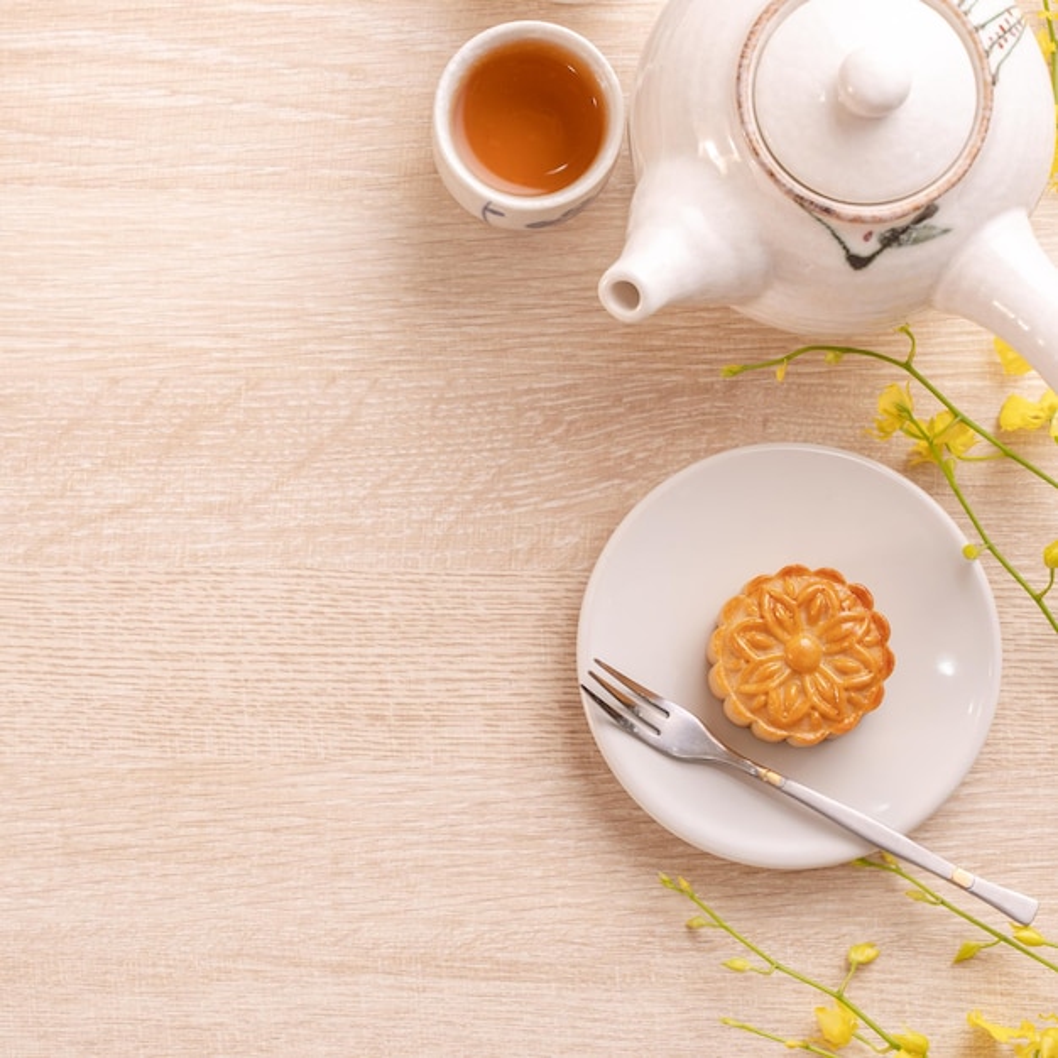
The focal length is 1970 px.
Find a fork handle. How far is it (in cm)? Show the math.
Pixel: (905, 847)
Edge pixels: (759, 769), (1033, 915)
Size in the image = sqrt((1033 - 759)^2 + (915 - 769)^2) = 310 px
Physical size ≈ 8.9 cm
Distance from the camera = focal length * physical size / size in the image = 1970 * 8.9 / 310 = 56.6 cm
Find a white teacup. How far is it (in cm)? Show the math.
Pixel: (528, 124)
Edge pixels: (507, 227), (546, 22)
Size in the image = sqrt((546 - 507)^2 + (227 - 22)^2) = 209 px
Physical size ≈ 6.0 cm
Distance from the camera = focal length * physical size / size in the image = 1970 * 6.0 / 209 = 56.6 cm
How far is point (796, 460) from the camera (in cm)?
57.6
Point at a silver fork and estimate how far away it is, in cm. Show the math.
Pixel: (710, 749)
Edge pixels: (582, 685), (1035, 915)
Size in the image = sqrt((1035 - 582)^2 + (915 - 685)^2) = 508 px
Physical size ≈ 14.7 cm
Distance from the camera = focal length * physical size / size in the image = 1970 * 14.7 / 508 = 57.0 cm
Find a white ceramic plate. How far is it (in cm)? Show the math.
Pixel: (769, 536)
Edge pixels: (678, 475), (918, 823)
Size in the image = sqrt((918 - 678)^2 + (823 - 475)^2) = 423 px
Physical size ≈ 12.4 cm
Distance from the camera = focal length * physical size / size in the image = 1970 * 12.4 / 423 = 57.7 cm
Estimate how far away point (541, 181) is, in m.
0.570
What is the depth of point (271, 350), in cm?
58.7
